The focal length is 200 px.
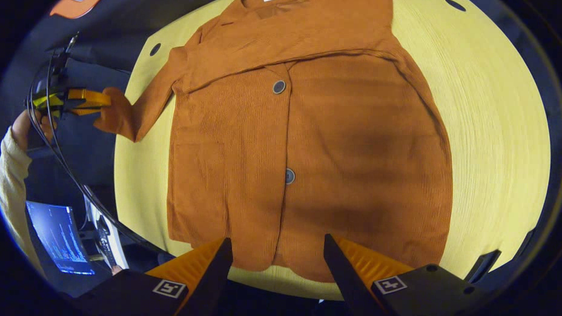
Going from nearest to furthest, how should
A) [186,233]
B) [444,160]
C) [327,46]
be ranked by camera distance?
[444,160] < [327,46] < [186,233]

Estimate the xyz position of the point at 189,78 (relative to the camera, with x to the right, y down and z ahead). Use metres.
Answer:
(-0.177, -0.174, 0.317)

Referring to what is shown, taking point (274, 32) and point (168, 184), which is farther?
point (168, 184)

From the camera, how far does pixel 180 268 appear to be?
0.085 metres

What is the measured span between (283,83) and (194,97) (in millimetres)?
183

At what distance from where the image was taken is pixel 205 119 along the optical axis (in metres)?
0.306

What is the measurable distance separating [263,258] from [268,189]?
11.7cm

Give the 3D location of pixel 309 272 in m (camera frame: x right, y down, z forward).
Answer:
(0.039, 0.179, 0.222)

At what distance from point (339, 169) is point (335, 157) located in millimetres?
16

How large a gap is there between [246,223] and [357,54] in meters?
0.314

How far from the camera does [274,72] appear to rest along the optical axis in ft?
0.845

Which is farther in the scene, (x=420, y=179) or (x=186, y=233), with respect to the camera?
(x=186, y=233)

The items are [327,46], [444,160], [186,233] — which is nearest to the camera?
[444,160]

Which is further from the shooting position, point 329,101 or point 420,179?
point 329,101

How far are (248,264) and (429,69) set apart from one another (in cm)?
42.0

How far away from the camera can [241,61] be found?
275mm

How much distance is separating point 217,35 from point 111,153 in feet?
3.287

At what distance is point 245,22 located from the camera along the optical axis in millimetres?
293

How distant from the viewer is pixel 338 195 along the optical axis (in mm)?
217

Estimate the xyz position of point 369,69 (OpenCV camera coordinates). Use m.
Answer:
(0.119, -0.133, 0.215)

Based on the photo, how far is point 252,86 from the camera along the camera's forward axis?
0.271 m

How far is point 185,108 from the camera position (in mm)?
329

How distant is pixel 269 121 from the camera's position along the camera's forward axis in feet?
0.827
